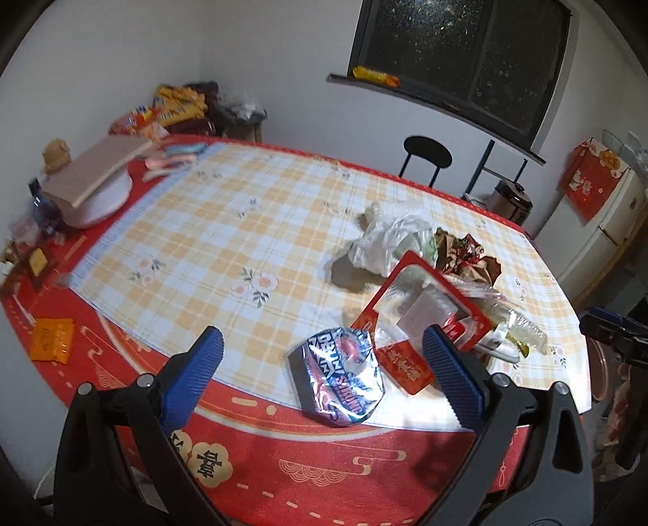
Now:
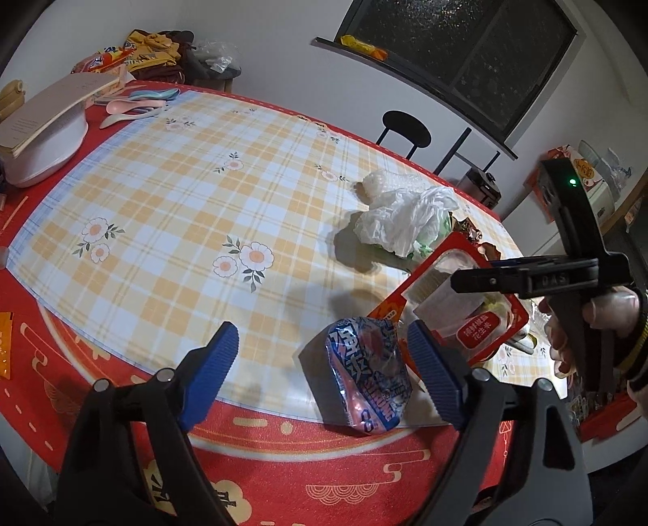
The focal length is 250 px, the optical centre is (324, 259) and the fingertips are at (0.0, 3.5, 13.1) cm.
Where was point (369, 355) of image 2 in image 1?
[344, 358]
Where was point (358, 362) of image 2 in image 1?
[333, 363]
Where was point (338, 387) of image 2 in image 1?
[310, 382]
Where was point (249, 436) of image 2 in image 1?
[241, 412]
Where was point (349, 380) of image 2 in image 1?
[321, 377]
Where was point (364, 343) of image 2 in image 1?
[340, 348]
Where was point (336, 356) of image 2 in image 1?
[312, 356]
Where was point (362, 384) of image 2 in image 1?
[333, 381]
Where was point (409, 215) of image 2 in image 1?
[382, 240]
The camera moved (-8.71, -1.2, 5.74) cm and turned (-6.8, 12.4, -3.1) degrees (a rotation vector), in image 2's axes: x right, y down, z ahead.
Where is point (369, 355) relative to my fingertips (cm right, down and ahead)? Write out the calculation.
Match in image 1: (344, 358)
Lens distortion: small
Without the rotation = (344, 358) rotated by (6.8, -12.4, 3.1) degrees = (285, 325)
Disparity in x = 285 - 369 = -84 px
Pixels from centre = 285 - 324 = -39 px
Depth = (focal length * move right - pixels from centre * move ahead) / disparity = (250 * (-8.71) - (-39) * 5.74) / (-84) = (-2177.5 - (-223.86)) / (-84) = -1953.64 / (-84) = 23.3 cm
Right of the camera: about 4.4 cm
Down from the camera: about 9.5 cm
From the fingertips = (right, down, depth) - fingertips = (4.4, 9.5, 23.3) - (0.0, 3.5, 13.1) = (4.4, 6.0, 10.2) cm
Between the fingers? no
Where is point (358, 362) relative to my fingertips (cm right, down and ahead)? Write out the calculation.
Match in image 1: (333, 363)
Lens distortion: small
Without the rotation = (333, 363) rotated by (6.8, -12.4, 3.1) degrees = (274, 330)
Disparity in x = 274 - 358 = -84 px
Pixels from centre = 274 - 324 = -50 px
Depth = (focal length * move right - pixels from centre * move ahead) / disparity = (250 * (-8.71) - (-50) * 5.74) / (-84) = (-2177.5 - (-287)) / (-84) = -1890.5 / (-84) = 22.5 cm
Right of the camera: about 3.2 cm
Down from the camera: about 9.9 cm
From the fingertips = (right, down, depth) - fingertips = (3.2, 9.9, 22.5) - (0.0, 3.5, 13.1) = (3.2, 6.4, 9.4) cm
Between the fingers? no
